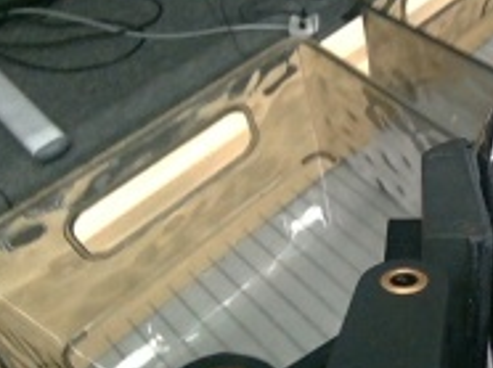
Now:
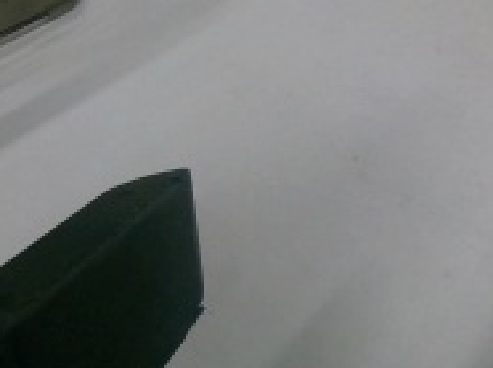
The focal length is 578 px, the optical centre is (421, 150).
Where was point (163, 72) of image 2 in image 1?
out of view
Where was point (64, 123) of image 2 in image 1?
out of view
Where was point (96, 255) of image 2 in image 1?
on the gripper
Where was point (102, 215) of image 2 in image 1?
on the gripper
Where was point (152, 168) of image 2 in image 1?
out of view
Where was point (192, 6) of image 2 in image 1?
out of view
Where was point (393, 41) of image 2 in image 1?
out of view
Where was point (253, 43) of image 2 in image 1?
out of view
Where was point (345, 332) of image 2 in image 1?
out of view
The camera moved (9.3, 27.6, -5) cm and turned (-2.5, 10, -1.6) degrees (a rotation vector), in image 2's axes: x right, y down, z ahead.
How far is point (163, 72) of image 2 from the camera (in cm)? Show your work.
Same point in image 1: out of view, so can't triangulate
Depth ≈ 16.3 cm
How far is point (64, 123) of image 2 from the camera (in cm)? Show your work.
Same point in image 1: out of view, so can't triangulate
Depth ≈ 14.7 cm
